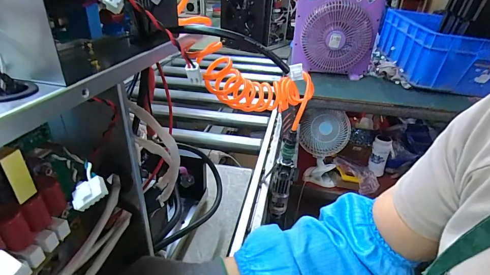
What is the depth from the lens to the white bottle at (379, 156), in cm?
128.7
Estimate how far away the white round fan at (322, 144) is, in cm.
120.0
